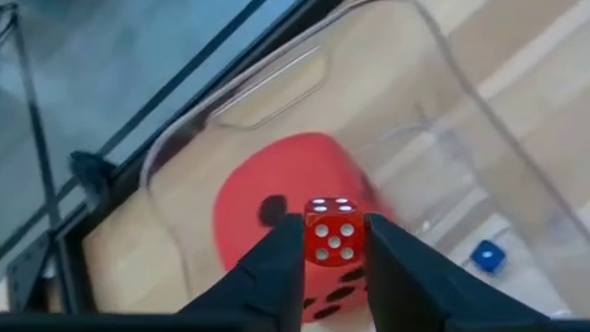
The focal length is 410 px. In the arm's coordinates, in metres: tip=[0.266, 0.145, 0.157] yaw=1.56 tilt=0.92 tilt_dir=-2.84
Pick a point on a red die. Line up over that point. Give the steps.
Red die: at (332, 216)
Where the gripper would land: (328, 231)
Offset right in the image ≈ 0.004 m
Offset up in the image ≈ 0.000 m
Image right, in the arm's axes = (cos(yaw), sin(yaw)) = (cos(1.56), sin(1.56)) = (0.011, 1.000)
Image up, in the arm's axes = (-sin(yaw), cos(yaw)) = (-1.000, 0.011)
Move = offset right * image right + offset up * image up = 0.004 * (0.011, 1.000) + 0.000 * (-1.000, 0.011) = (0.000, 0.004) m
Goal = tip + move = (0.266, 0.145) + (0.000, 0.004) = (0.266, 0.149) m
Length of the move = sqrt(0.000^2 + 0.004^2) = 0.004 m
Already lined up (within 0.02 m)? 0.004 < 0.02, so yes
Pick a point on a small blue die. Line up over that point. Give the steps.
Small blue die: at (487, 256)
Where the gripper would land: (328, 231)
Offset right in the image ≈ 0.048 m
Offset up in the image ≈ 0.026 m (measured in the arm's xy plane; from this camera angle, the point appears below the landing spot)
Image right, in the arm's axes = (cos(yaw), sin(yaw)) = (cos(1.56), sin(1.56)) = (0.011, 1.000)
Image up, in the arm's axes = (-sin(yaw), cos(yaw)) = (-1.000, 0.011)
Move = offset right * image right + offset up * image up = 0.048 * (0.011, 1.000) + 0.026 * (-1.000, 0.011) = (-0.025, 0.048) m
Goal = tip + move = (0.266, 0.145) + (-0.025, 0.048) = (0.241, 0.193) m
Length of the move = sqrt((-0.025)^2 + 0.048^2) = 0.054 m
Already lined up (within 0.02 m)? 0.054 >= 0.02, so no
